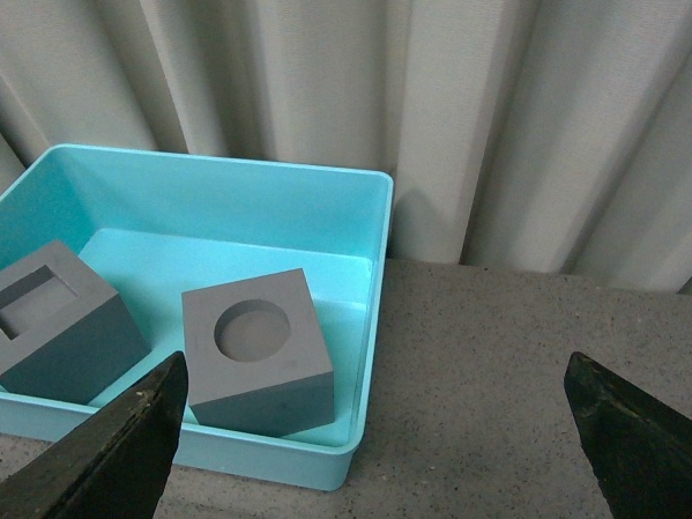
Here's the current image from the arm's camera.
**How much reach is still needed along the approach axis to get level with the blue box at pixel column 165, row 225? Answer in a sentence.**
Looking down the gripper's axis, the fingertips are behind the blue box at pixel column 165, row 225 by 13.9 inches.

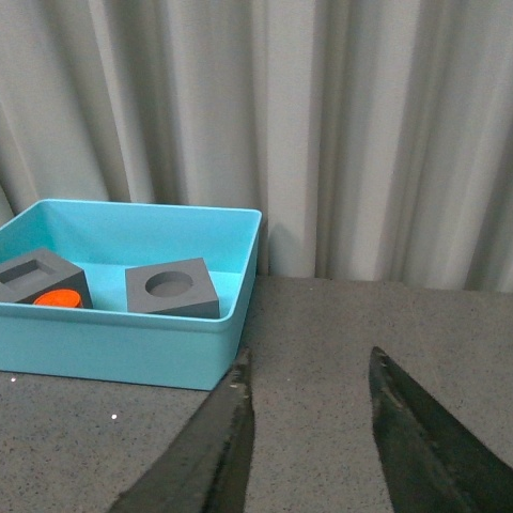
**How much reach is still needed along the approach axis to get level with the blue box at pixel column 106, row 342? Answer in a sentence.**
Looking down the gripper's axis, the fingertips are behind the blue box at pixel column 106, row 342 by 9.3 inches.

